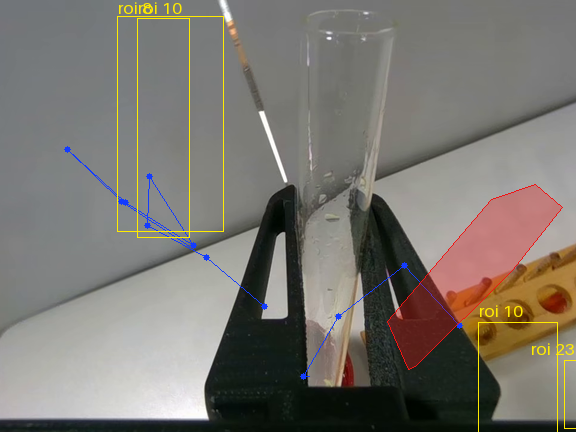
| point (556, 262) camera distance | 30 cm. |
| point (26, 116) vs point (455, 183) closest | Point (26, 116). |
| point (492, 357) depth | 34 cm. |
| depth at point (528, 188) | 41 cm. |
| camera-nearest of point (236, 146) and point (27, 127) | Point (27, 127). |
